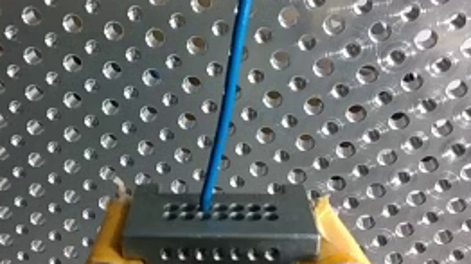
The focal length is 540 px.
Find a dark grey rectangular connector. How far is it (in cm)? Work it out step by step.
Pixel: (245, 239)
Opposite edges: (125, 230), (317, 232)
Apparent size = √((317 − 125)² + (232 − 230)²) = 192 px
Actual size ≈ 4.1 cm
Distance from the camera = focal length × actual size / apparent size = 540 × 4.1 / 192 = 11.5 cm
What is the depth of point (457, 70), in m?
0.243
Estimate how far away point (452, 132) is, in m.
0.257
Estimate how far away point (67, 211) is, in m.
0.311
